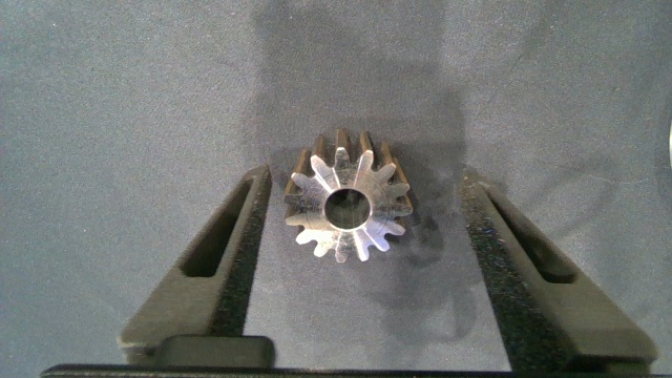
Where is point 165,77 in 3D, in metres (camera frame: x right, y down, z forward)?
(-0.062, -0.040, 0.122)

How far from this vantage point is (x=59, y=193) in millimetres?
141

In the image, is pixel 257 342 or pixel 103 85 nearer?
pixel 257 342

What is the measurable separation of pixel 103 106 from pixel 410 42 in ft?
0.376

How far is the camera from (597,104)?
0.124 m

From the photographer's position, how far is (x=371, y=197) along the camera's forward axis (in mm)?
110

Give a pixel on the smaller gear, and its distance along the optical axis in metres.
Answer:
[347, 200], 0.119 metres

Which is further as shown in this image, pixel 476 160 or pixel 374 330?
pixel 374 330

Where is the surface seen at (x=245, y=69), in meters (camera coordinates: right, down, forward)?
(-0.032, -0.042, 0.121)

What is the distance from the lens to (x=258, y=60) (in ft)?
0.392

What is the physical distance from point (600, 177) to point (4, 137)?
236 mm

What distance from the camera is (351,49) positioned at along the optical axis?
118 millimetres

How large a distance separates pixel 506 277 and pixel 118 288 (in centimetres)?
16.7

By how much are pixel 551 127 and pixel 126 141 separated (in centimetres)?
16.3

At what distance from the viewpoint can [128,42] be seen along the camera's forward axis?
4.62 inches

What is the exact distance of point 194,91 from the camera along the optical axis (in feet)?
0.407

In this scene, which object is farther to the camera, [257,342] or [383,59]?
[383,59]

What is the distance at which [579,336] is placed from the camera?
0.066 metres
